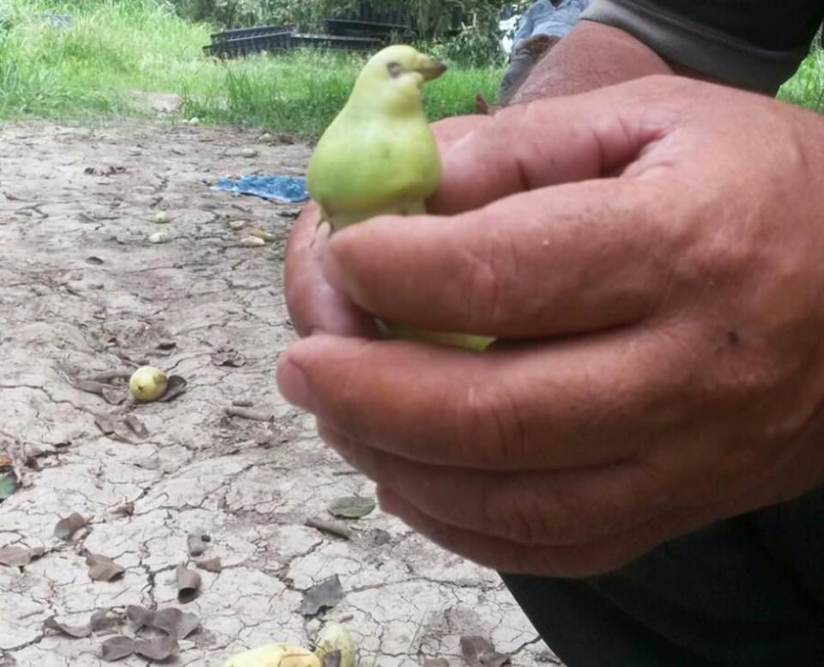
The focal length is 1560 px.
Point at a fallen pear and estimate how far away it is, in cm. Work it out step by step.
Position in the image: (275, 657)
Edges: (223, 663), (317, 656)
Size in the image = sqrt((317 - 223)^2 + (663 - 656)^2) = 94 px
Actual size: about 6.5 cm
Depth = focal length * actual size / size in the image = 1560 * 6.5 / 94 = 107.9 cm
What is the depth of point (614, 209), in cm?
77.1
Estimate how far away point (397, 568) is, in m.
1.219
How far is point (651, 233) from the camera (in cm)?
77.3
